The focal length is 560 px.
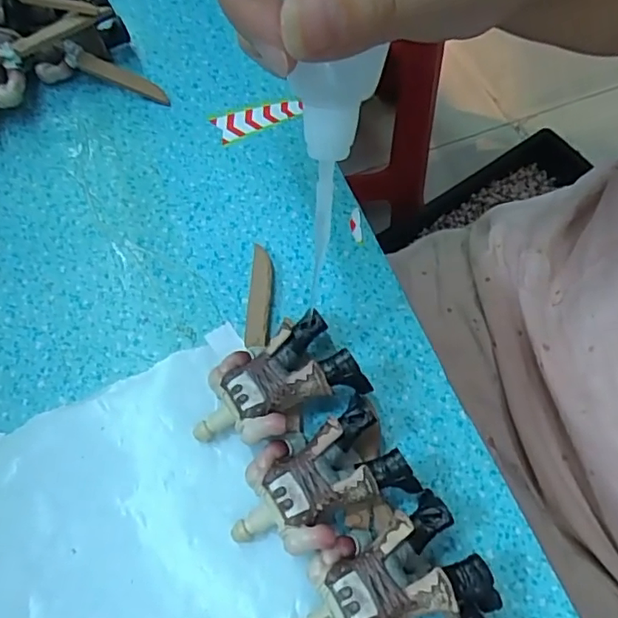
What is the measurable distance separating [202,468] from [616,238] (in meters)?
0.27

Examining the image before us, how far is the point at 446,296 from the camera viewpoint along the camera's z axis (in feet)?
1.24

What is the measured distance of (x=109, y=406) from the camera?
0.20 meters

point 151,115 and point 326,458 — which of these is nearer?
point 326,458

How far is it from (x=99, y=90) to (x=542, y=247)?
27.5 centimetres

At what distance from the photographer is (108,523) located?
0.19 meters

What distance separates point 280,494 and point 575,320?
0.738ft

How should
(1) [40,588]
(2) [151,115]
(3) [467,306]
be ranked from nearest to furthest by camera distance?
(1) [40,588], (2) [151,115], (3) [467,306]

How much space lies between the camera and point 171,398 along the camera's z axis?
8.16 inches

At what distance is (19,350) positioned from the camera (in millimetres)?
216

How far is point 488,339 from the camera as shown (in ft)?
1.18

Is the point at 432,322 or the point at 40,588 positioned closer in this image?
the point at 40,588

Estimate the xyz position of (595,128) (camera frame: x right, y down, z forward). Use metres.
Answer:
(0.558, -0.351, 1.097)

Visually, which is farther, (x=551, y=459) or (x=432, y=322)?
(x=432, y=322)

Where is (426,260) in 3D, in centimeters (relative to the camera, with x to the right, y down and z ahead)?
(8.5, -3.5, 40.7)

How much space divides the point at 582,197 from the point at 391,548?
312 millimetres

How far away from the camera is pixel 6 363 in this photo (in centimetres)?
21.3

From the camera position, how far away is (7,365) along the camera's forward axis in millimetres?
213

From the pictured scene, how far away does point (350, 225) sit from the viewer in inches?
9.58

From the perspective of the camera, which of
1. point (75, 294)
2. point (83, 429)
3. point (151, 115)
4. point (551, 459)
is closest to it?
point (83, 429)

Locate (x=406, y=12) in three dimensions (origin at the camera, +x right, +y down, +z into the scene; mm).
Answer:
(24, -74, 141)

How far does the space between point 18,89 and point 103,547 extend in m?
0.20

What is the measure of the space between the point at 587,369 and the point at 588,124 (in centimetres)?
95.4
